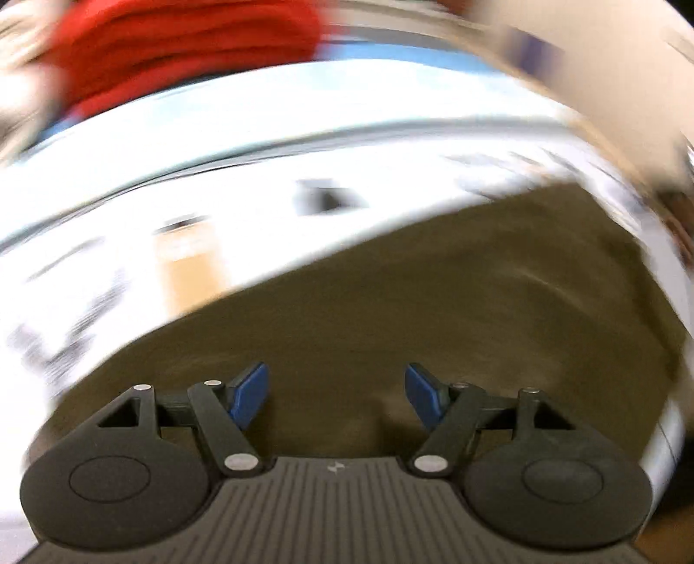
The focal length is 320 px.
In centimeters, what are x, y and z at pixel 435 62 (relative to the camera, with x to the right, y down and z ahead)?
(27.6, -65.9, 73.2)

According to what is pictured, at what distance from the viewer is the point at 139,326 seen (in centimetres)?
23.5

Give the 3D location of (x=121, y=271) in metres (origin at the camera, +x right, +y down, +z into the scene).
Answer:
(-0.208, -0.018, 0.258)

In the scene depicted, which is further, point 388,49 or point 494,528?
point 388,49

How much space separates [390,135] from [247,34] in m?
0.365

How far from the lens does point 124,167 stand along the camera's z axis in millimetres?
325

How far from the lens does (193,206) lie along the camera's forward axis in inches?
12.35

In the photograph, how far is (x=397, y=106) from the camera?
0.504 meters

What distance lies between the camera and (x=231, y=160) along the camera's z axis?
1.193 feet

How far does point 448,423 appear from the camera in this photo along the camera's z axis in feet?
0.249

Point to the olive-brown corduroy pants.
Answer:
[433,303]

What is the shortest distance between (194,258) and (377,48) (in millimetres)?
788

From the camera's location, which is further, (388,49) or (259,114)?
(388,49)

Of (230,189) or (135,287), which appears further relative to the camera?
(230,189)

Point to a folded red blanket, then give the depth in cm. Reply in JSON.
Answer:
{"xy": [182, 47], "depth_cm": 42.6}

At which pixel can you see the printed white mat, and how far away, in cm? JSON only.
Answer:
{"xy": [216, 182], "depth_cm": 33.9}

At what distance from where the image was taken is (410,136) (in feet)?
1.524

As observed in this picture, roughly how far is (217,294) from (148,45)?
529 mm

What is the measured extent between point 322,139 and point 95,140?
0.362 metres

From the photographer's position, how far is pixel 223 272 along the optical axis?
0.278 m
